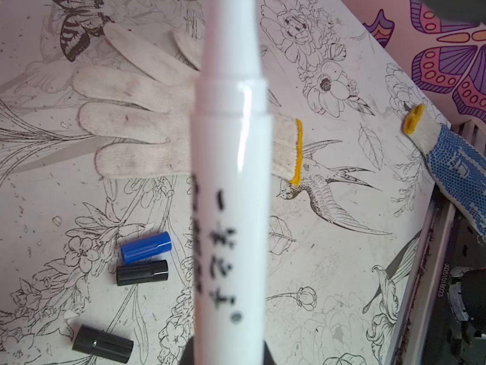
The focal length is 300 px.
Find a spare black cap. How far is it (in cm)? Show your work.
Pixel: (142, 273)
Edges: (115, 275), (168, 269)
Size in the image = √((168 - 115)² + (275 - 269)²) = 53 px
Actual size ≈ 3.4 cm
Depth = focal length · actual size / size in the image = 300 · 3.4 / 53 = 19.2 cm
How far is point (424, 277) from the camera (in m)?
0.34
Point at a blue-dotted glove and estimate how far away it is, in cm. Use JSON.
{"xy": [471, 181], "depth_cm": 40.9}
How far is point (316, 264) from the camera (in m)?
0.28
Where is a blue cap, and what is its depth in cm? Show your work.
Pixel: (144, 246)
Edges: (120, 255), (170, 240)
Size in the image = √((170 - 120)² + (255 - 240)²) = 52 px
Actual size ≈ 3.5 cm
Depth = focal length · actual size / size in the image = 300 · 3.5 / 52 = 20.2 cm
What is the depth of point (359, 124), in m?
0.38
